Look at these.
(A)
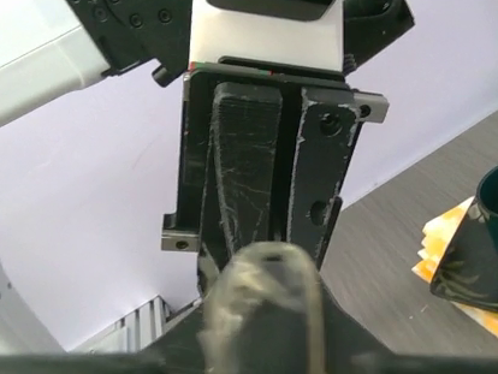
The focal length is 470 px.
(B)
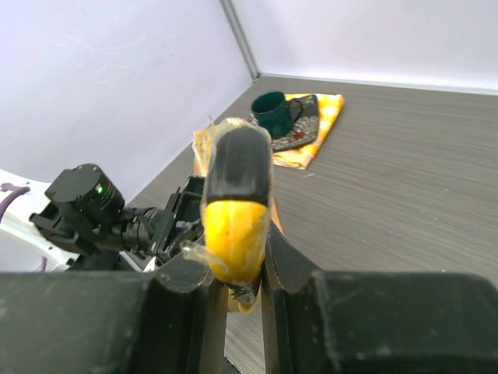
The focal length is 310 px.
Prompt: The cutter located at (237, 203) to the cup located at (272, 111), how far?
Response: 65.5 centimeters

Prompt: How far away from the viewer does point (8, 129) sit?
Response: 67.6 centimeters

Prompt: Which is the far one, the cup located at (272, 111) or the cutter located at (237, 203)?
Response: The cup

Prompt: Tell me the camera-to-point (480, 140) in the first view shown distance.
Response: 66.3 centimeters

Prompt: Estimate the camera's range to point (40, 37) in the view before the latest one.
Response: 23.5 centimeters

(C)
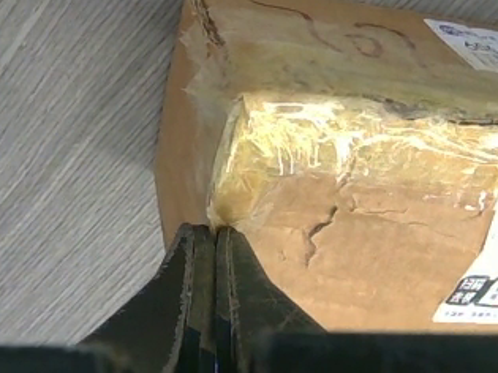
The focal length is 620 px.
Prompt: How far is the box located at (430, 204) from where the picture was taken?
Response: 15.2 centimeters

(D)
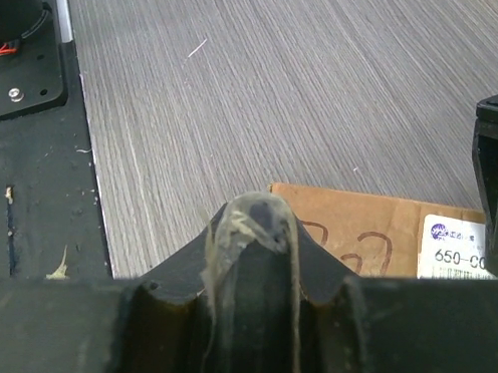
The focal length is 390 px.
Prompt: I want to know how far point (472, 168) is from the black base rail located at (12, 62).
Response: 37.0 centimeters

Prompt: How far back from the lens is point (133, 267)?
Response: 25.5 centimeters

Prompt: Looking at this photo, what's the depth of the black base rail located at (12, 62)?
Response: 33.1 centimeters

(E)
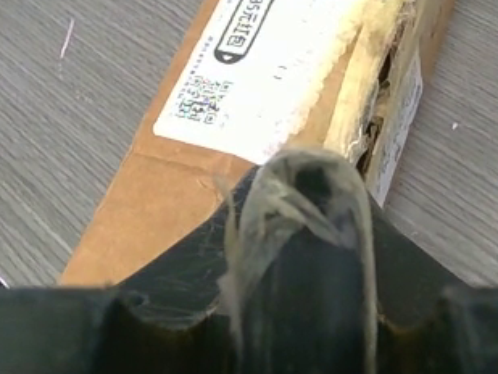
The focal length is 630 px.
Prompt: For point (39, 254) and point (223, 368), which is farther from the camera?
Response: Point (39, 254)

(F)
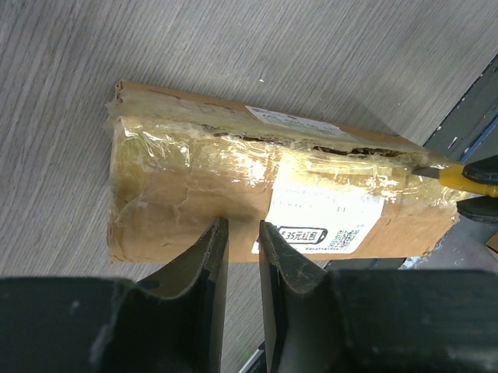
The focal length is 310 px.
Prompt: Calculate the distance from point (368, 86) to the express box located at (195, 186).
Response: 16.9 centimeters

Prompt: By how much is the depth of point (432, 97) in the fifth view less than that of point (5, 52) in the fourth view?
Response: 6.1 centimeters

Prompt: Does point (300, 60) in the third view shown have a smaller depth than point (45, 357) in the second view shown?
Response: No

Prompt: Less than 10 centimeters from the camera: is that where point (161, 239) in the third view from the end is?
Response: No

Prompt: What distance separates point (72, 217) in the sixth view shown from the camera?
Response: 20.0 centimeters

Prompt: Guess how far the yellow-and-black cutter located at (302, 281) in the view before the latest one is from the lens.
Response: 7.2 centimeters

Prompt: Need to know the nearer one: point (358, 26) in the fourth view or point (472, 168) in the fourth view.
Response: Point (472, 168) in the fourth view

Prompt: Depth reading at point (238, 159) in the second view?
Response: 7.2 centimeters

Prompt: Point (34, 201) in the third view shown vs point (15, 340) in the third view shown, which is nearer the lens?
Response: Point (34, 201) in the third view shown

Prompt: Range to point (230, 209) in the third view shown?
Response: 13.9 centimeters

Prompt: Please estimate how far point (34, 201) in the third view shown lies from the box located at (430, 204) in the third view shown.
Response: 13.5 centimeters

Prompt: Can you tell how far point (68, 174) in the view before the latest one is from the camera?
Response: 30.0 centimeters

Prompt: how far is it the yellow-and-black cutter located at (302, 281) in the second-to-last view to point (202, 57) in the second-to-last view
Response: 15.2 centimeters

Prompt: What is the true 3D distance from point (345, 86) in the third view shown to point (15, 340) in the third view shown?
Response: 18.8 centimeters

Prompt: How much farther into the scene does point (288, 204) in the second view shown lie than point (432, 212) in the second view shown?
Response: 12.7 centimeters

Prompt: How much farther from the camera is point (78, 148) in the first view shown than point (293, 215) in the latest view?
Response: 51.6 centimeters

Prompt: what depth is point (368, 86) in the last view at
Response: 23.1 centimeters

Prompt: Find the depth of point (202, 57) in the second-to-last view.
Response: 21.2 centimeters

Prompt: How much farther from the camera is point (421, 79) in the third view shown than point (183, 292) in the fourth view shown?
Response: 7.8 centimeters

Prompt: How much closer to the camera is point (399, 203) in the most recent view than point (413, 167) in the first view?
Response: 51.1 centimeters

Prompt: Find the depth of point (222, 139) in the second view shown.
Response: 7.5 centimeters

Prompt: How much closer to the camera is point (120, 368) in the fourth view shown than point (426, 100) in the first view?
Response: 70.7 centimeters

